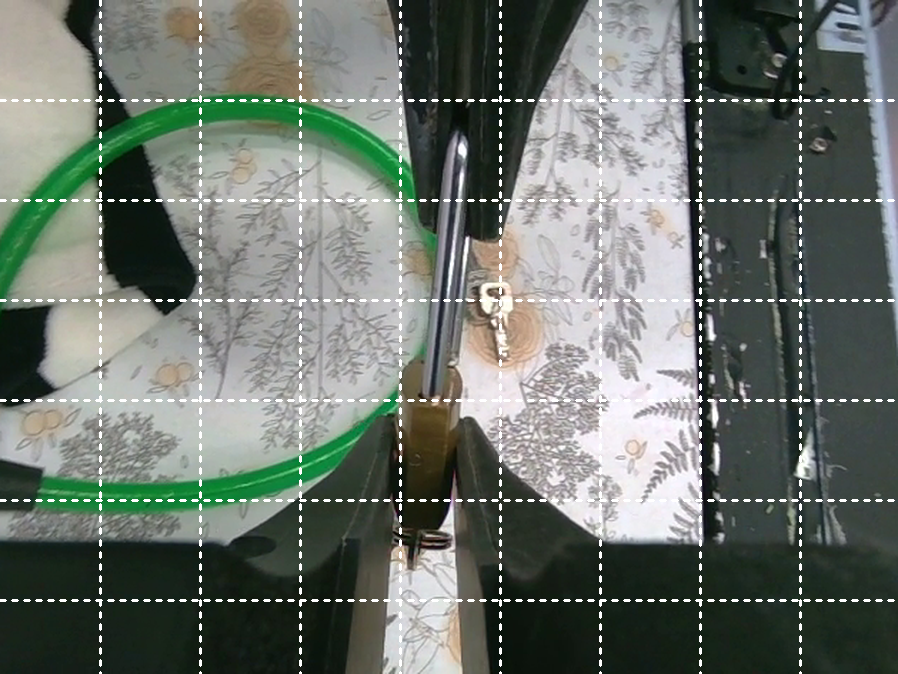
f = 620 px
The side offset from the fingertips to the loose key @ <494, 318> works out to 1.3 inches right.
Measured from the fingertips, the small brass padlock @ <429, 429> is 1.4 inches away.
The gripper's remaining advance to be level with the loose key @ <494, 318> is 5.2 inches.
